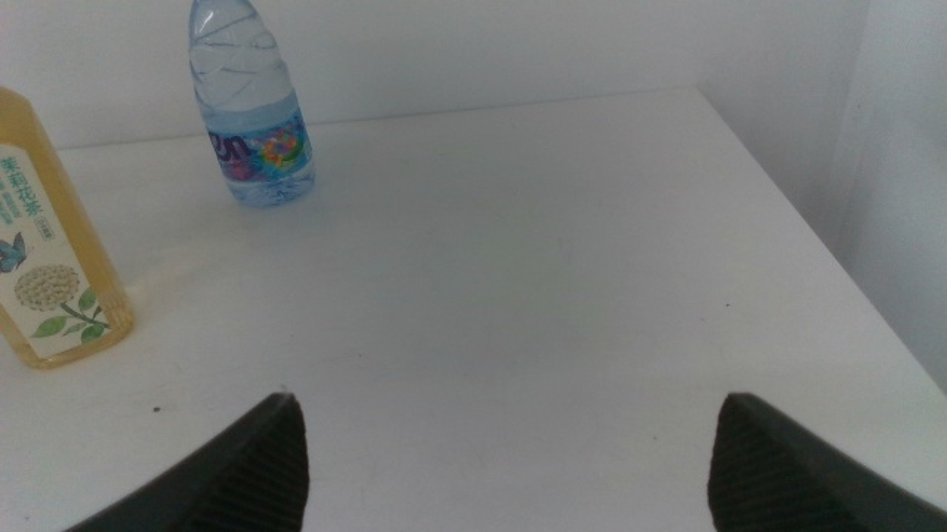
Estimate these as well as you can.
Q: what's the forward distance to the tea bottle seen at [43, 253] from the fingertips along the approach axis
In metres, please. Format: JSON
A: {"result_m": 0.216}
Q: How far laterally do the gripper fingers have to travel to be aligned with the tea bottle seen at [43, 253]? In metres, please. Format: JSON Count left as positive.
A: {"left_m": 0.222}
